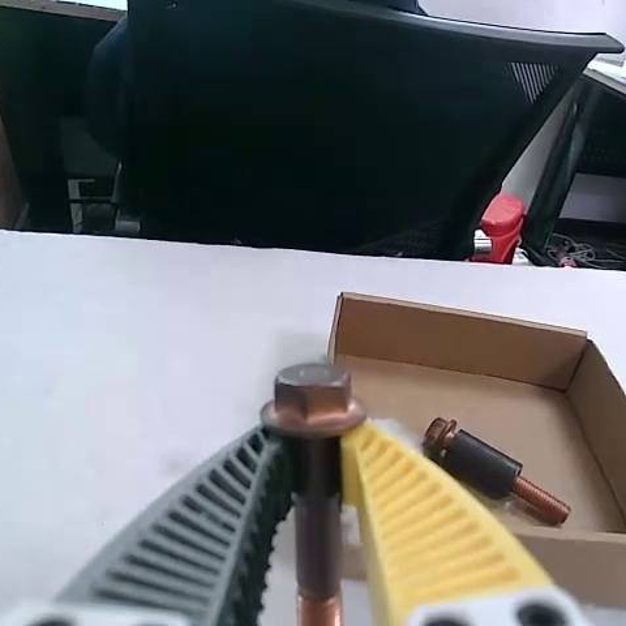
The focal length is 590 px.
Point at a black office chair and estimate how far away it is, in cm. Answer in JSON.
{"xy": [350, 118], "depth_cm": 57.2}
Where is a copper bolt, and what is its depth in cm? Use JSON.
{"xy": [314, 484], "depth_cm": 11.8}
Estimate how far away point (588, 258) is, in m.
1.990
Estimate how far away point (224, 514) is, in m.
0.093
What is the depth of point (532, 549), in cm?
22.5
